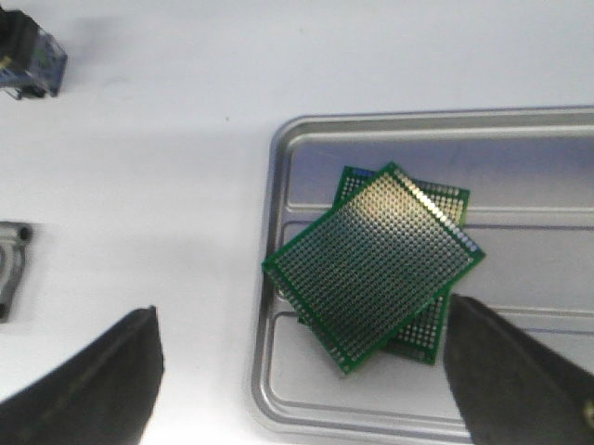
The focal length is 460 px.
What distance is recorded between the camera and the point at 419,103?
24.6 cm

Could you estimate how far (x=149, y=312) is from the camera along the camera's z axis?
0.11 meters

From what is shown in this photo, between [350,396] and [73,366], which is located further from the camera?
[350,396]

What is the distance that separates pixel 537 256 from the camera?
0.20m

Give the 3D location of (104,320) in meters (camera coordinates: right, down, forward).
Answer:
(-0.094, 0.054, 0.229)

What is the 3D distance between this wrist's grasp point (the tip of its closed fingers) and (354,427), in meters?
0.10

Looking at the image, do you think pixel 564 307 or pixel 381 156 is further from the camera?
pixel 381 156

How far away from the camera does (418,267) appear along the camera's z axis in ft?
0.69

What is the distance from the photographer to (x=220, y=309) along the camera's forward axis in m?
0.22

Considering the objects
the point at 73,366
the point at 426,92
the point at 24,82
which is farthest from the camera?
the point at 24,82

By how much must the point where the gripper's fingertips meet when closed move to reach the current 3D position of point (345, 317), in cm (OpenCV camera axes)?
(2.0, 1.5, 8.8)

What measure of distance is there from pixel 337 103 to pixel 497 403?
193 millimetres

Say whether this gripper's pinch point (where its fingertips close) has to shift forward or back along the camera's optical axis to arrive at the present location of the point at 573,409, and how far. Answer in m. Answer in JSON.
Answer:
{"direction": "back", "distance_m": 0.049}

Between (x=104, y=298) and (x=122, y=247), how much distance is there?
2.8 centimetres

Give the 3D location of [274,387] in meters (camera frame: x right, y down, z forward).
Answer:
(-0.009, 0.076, 0.200)

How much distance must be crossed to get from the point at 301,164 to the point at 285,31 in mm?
94

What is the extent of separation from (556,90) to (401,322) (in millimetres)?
145

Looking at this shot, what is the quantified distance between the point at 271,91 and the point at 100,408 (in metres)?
0.21

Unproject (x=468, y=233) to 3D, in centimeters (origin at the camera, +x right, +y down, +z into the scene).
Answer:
(8.0, 1.0, 21.2)

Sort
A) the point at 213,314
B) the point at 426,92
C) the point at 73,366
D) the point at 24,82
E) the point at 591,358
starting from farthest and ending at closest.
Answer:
1. the point at 24,82
2. the point at 426,92
3. the point at 213,314
4. the point at 591,358
5. the point at 73,366

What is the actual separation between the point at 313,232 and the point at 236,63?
0.12 m

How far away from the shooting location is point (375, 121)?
237 millimetres

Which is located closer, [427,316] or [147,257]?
[427,316]

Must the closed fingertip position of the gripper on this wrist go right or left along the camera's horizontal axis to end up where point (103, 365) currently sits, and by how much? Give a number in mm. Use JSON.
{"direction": "left", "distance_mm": 39}

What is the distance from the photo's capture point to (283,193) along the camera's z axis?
23.6 centimetres

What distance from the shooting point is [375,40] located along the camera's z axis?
0.27 metres

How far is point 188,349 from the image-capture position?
0.22 meters
